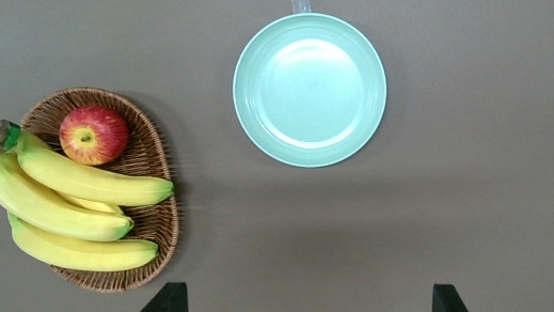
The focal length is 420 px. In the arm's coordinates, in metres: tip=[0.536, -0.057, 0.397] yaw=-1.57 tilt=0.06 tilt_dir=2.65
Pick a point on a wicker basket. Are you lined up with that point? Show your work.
Wicker basket: at (159, 171)
Where the gripper would land: (338, 140)
Gap right in the picture ≈ -0.240 m
Gap up in the picture ≈ -0.038 m
Picture right, in the arm's axes = (cos(yaw), sin(yaw)) = (cos(-1.57), sin(-1.57)) = (0.001, -1.000)
Picture up, in the arm's axes = (-sin(yaw), cos(yaw)) = (1.000, 0.001)
Move = gap right × picture right + gap up × picture up = -0.240 × (0.001, -1.000) + (-0.038) × (1.000, 0.001) = (-0.038, 0.240) m
New position = tip + move = (0.536, -0.057) + (-0.038, 0.240) = (0.498, 0.183) m
Distance to move = √((-0.038)² + 0.240²) = 0.243 m
Lined up (within 0.02 m)? 0.243 ≥ 0.02, so no
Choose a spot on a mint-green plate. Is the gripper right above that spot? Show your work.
Mint-green plate: at (310, 89)
Where the gripper would land: (338, 140)
Gap right in the picture ≈ -0.037 m
Gap up in the picture ≈ 0.068 m
Picture right, in the arm's axes = (cos(yaw), sin(yaw)) = (cos(-1.57), sin(-1.57)) = (0.001, -1.000)
Picture up, in the arm's axes = (-sin(yaw), cos(yaw)) = (1.000, 0.001)
Move = gap right × picture right + gap up × picture up = -0.037 × (0.001, -1.000) + 0.068 × (1.000, 0.001) = (0.068, 0.037) m
New position = tip + move = (0.536, -0.057) + (0.068, 0.037) = (0.604, -0.020) m
Distance to move = √(0.068² + 0.037²) = 0.077 m
Lined up (within 0.02 m)? 0.077 ≥ 0.02, so no
